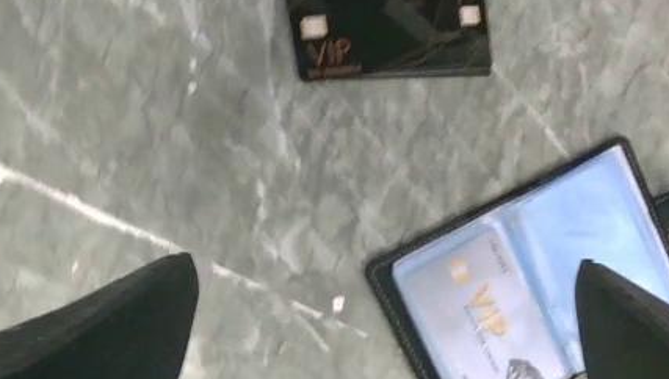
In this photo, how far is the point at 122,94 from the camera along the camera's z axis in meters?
0.315

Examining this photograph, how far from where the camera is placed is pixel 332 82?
0.329 meters

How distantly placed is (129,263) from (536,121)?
211 mm

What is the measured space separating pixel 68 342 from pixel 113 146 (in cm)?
22.6

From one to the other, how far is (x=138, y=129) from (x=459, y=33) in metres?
0.160

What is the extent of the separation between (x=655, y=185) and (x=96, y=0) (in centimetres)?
29.6

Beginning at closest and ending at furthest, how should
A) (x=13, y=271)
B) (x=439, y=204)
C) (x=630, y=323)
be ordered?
(x=630, y=323)
(x=13, y=271)
(x=439, y=204)

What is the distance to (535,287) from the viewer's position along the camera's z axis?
13.15 inches

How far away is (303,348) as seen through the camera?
1.064 feet

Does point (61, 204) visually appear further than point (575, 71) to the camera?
No

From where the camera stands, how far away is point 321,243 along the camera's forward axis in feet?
1.072

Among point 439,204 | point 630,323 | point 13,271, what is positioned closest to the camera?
point 630,323

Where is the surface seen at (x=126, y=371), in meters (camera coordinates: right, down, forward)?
(-0.035, 0.031, 0.118)

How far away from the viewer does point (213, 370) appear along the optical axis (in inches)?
12.53

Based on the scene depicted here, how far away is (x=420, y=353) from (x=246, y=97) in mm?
148

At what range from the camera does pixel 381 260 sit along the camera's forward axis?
328mm

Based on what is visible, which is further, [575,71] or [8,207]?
[575,71]

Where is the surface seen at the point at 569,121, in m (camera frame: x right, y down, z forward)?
(0.125, -0.036, 0.348)

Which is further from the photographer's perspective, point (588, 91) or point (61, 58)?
point (588, 91)

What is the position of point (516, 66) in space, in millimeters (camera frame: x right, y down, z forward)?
(95, -64, 344)

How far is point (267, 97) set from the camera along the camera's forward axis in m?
0.324

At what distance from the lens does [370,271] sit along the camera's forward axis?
327 millimetres

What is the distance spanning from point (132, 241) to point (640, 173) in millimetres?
258
